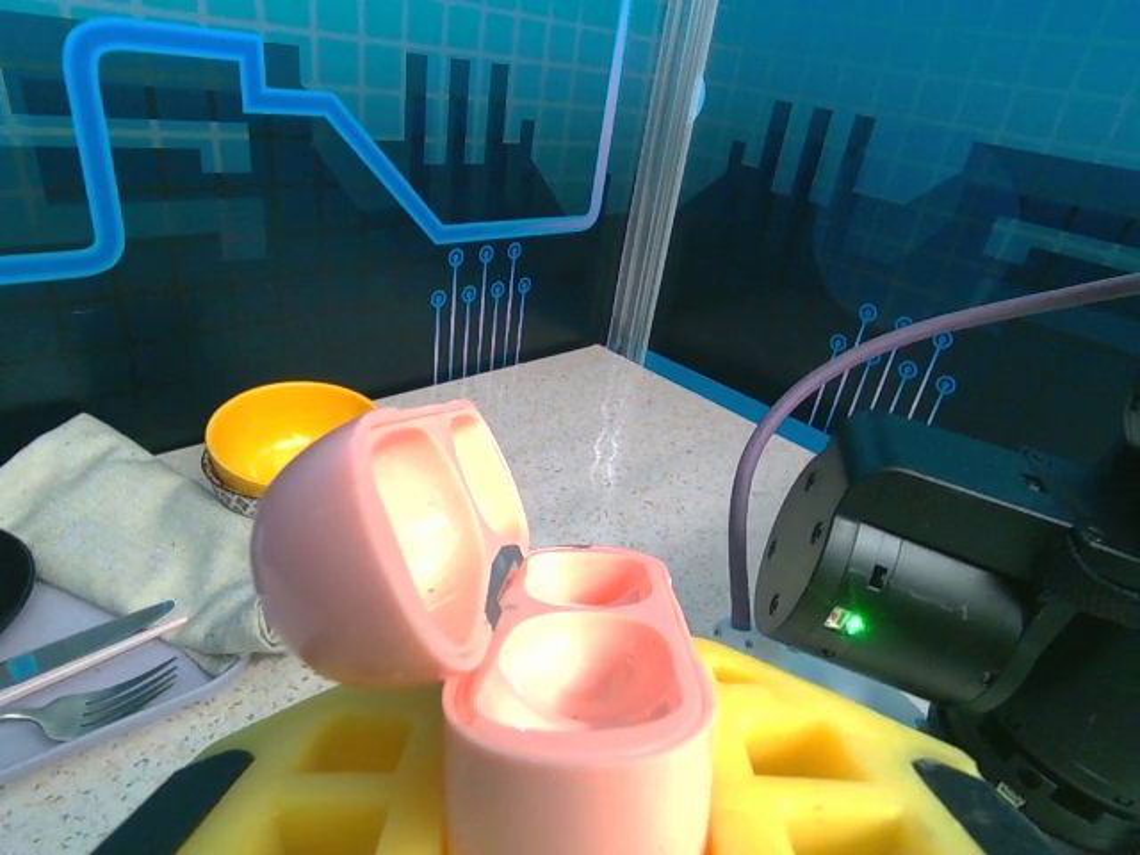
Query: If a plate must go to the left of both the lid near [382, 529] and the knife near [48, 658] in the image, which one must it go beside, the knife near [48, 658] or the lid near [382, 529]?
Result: The knife
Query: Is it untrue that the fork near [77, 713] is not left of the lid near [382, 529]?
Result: Yes
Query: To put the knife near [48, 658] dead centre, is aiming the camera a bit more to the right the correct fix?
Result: No
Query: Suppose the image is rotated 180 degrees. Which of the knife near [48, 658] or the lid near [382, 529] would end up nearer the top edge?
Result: The knife
